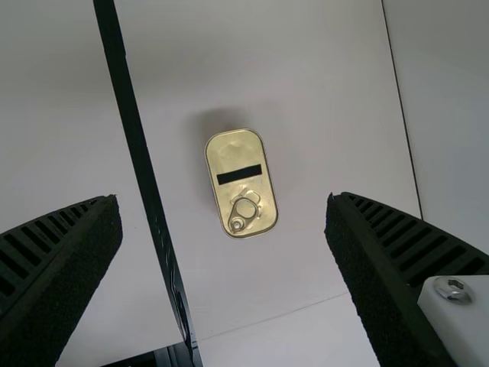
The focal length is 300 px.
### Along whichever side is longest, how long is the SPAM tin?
Looks like 10.0 centimeters.

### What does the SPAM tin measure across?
Probably around 5.5 centimeters.

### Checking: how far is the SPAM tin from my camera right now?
28.3 centimeters or so.

